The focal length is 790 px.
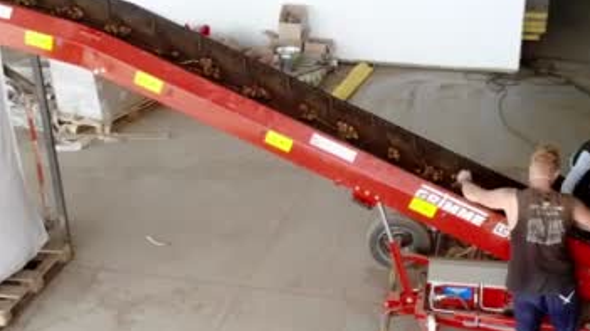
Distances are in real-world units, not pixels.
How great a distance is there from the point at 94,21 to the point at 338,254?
7.32ft

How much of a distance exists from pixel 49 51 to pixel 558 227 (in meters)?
2.54

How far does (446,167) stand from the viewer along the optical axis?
431 cm

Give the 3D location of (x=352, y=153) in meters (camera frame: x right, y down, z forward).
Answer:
(0.28, -0.06, 3.83)

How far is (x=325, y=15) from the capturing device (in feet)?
28.3

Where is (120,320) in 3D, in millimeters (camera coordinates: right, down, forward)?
(-1029, 918, 4822)

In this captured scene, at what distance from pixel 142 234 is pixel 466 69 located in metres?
4.36

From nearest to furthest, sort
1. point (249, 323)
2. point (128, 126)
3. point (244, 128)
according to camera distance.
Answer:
1. point (244, 128)
2. point (249, 323)
3. point (128, 126)

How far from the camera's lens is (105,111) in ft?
23.1

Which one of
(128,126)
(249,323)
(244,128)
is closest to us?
(244,128)

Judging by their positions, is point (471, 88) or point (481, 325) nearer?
point (481, 325)

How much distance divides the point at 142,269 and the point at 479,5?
4.71 m

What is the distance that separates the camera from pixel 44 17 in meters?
3.90

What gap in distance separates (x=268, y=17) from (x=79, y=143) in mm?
2760

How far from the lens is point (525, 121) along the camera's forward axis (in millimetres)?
7229

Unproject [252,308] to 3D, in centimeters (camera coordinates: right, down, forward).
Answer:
(-25, 87, 487)

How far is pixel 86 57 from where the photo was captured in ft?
12.6

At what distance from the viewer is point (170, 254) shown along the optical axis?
17.8 ft

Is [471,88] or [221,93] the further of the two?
[471,88]

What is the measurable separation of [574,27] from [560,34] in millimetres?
369

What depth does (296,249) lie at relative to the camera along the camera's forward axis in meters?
5.44

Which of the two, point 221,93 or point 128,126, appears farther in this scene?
point 128,126

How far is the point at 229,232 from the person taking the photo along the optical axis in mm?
5655
